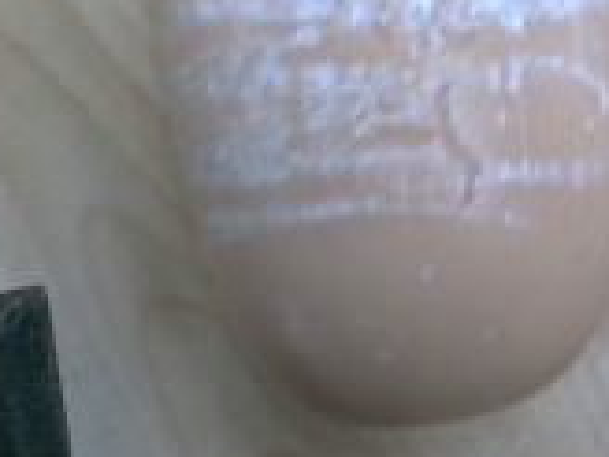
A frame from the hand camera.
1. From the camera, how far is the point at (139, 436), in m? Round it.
0.12
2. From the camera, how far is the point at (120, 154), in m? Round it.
0.12
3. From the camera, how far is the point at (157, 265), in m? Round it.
0.12
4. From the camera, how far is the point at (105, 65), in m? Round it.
0.12
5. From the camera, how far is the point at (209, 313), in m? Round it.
0.12
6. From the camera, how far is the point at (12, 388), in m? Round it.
0.08
